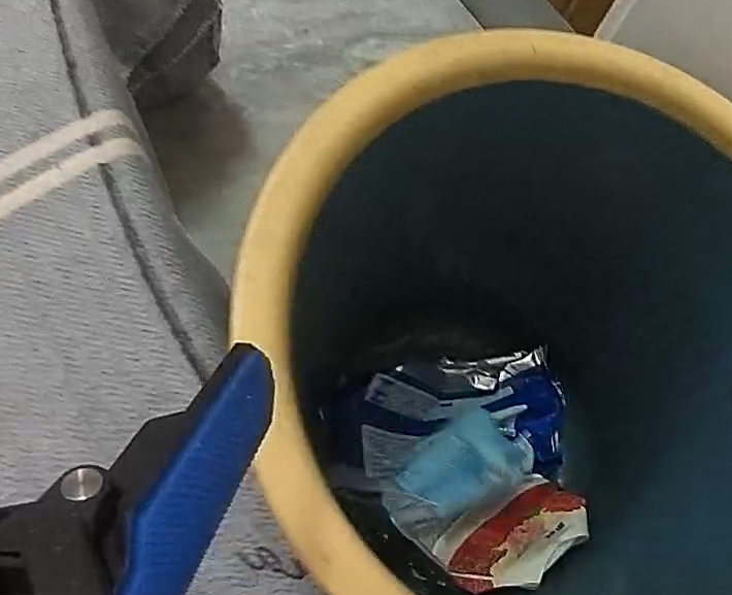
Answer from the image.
From the camera's viewpoint, the closer of the point at [337, 518] and the point at [727, 525] is the point at [337, 518].
From the camera's viewpoint, the closer of the point at [85, 230] and the point at [187, 452] is the point at [187, 452].
From the camera's viewpoint, the closer of the point at [617, 525] and the point at [695, 44] is the point at [695, 44].
The point at [260, 158] has a depth from the camera of 50.8 cm.
The real-world distance between the point at [260, 158] and the point at [695, 44] is approximately 34.6 cm.
